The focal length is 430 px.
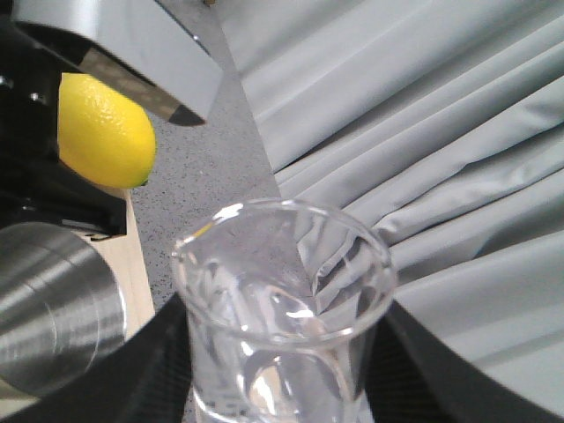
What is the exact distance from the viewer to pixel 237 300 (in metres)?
0.120

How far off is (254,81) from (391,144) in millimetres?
287

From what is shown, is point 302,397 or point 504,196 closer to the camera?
point 302,397

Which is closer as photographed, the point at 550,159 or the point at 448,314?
the point at 550,159

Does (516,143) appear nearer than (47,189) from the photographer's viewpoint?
No

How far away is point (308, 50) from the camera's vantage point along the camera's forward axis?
70.7 cm

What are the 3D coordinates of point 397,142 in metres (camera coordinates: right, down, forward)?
(0.149, -0.079, 0.572)

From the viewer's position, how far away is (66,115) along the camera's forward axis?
0.270 m

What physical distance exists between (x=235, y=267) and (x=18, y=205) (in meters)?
0.087

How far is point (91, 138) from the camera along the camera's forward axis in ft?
0.903

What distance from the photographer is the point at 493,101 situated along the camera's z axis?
0.527 meters

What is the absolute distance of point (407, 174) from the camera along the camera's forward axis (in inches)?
22.37

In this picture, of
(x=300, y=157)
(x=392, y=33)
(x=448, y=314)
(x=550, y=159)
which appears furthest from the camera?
(x=300, y=157)

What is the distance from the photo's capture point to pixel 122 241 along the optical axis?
323 millimetres

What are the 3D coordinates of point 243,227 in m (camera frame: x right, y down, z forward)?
(-0.011, 0.007, 0.113)

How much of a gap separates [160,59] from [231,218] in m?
0.054

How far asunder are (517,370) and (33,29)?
0.584 meters

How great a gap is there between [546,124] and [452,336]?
0.912 feet

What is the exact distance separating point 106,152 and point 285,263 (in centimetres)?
20.3

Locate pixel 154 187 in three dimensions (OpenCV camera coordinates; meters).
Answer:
(-0.125, -0.014, 0.415)

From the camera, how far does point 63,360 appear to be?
123 millimetres

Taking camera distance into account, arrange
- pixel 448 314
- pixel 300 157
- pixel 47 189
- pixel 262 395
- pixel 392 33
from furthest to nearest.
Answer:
pixel 300 157, pixel 392 33, pixel 448 314, pixel 47 189, pixel 262 395

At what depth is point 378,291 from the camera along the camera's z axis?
0.105 m
